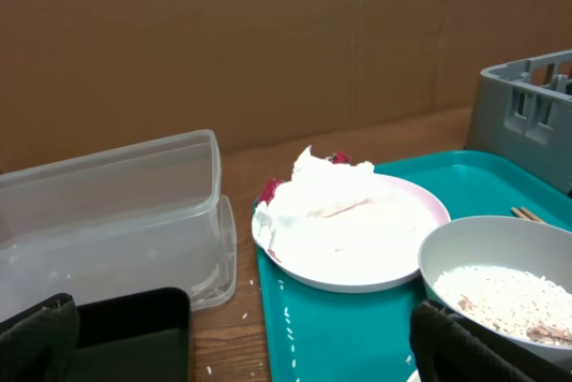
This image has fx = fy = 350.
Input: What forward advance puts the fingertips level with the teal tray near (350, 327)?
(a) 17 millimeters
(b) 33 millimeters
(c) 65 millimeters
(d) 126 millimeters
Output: (d) 126 millimeters
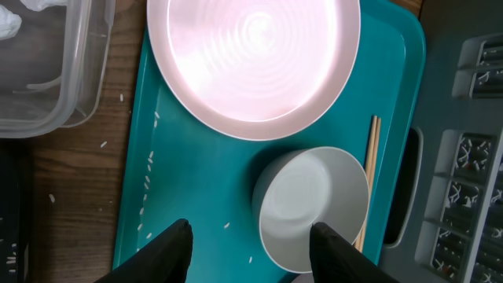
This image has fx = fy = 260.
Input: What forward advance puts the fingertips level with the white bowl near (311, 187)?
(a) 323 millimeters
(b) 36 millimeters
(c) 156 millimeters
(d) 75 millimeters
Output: (c) 156 millimeters
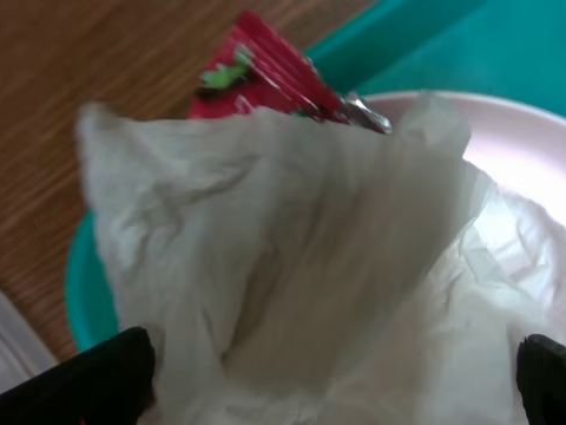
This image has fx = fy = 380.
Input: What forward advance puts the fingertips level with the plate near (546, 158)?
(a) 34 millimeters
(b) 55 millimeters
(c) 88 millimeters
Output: (a) 34 millimeters
